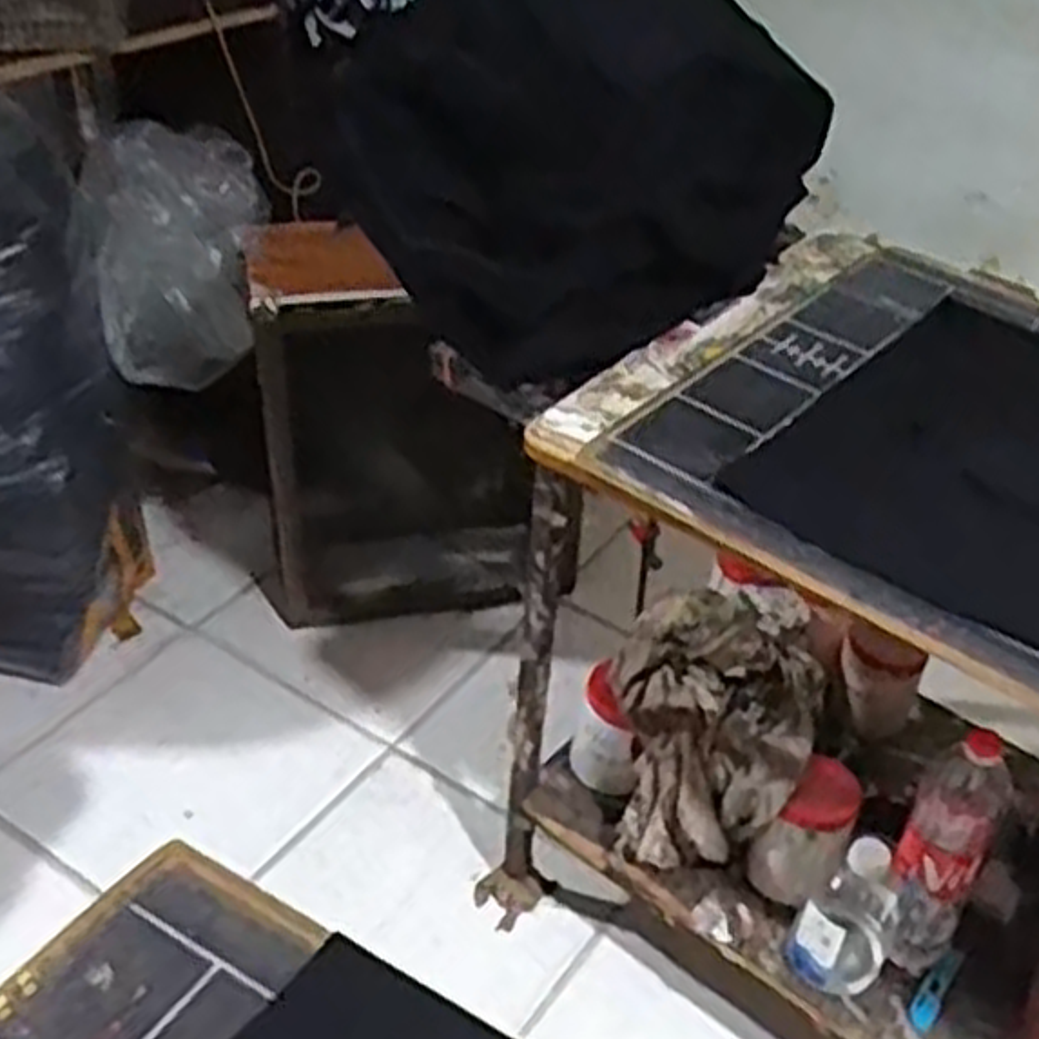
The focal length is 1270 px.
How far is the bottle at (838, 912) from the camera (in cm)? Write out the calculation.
Edge pixels: (890, 848), (796, 974)
Actual size ≈ 16.2 cm
Size in the image = √((890 − 796)² + (974 − 848)²) = 157 px
Depth = focal length × actual size ÷ size in the image = 1270 × 16.2 ÷ 157 = 131.0 cm
